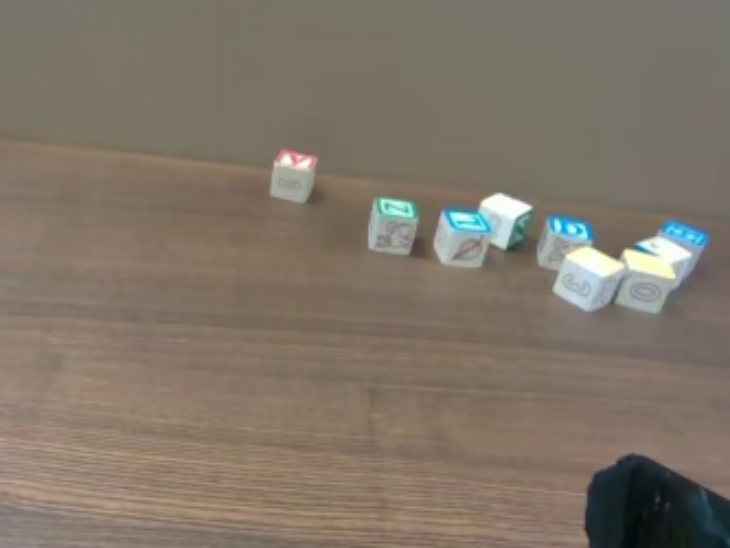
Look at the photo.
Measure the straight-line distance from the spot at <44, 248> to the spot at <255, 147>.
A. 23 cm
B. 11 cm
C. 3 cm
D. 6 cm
A
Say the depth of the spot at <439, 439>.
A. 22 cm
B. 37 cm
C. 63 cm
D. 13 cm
B
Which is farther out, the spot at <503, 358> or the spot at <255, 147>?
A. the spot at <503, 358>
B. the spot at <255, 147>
B
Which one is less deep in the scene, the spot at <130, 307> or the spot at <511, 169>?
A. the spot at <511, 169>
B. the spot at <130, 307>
B
